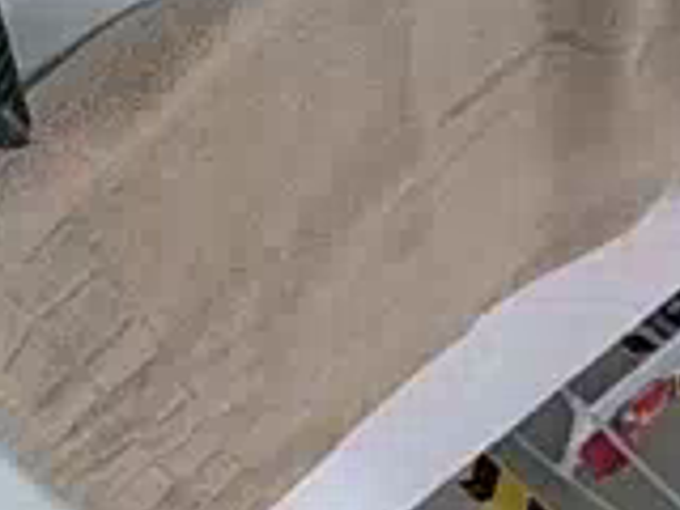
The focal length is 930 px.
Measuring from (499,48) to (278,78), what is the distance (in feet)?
0.405

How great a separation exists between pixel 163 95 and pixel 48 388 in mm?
121

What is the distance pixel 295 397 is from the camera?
46.1 cm

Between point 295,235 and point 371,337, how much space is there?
4.08 inches

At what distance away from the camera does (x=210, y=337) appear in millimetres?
392

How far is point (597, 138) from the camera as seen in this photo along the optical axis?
0.489 meters

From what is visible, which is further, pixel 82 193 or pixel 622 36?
pixel 622 36

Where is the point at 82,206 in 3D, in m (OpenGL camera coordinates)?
(-0.084, 0.016, -0.309)

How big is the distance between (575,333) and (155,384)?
400 mm

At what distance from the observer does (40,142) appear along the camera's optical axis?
28.5 centimetres

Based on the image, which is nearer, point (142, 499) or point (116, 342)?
point (116, 342)

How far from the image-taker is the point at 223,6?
297mm

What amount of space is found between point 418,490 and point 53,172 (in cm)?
44.2

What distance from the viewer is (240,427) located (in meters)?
0.444

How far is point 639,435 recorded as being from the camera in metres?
2.429

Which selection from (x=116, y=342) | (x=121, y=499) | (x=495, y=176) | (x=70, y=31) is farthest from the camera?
(x=495, y=176)

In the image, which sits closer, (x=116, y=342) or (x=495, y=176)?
(x=116, y=342)

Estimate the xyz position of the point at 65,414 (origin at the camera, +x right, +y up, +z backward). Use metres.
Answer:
(-0.106, -0.062, -0.358)

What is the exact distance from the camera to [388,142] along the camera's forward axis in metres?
0.394

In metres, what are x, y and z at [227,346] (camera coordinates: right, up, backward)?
(-0.049, -0.040, -0.403)

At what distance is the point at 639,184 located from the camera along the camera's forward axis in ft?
1.750

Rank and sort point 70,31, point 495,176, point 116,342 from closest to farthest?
point 70,31
point 116,342
point 495,176

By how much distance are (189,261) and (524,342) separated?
1.110ft
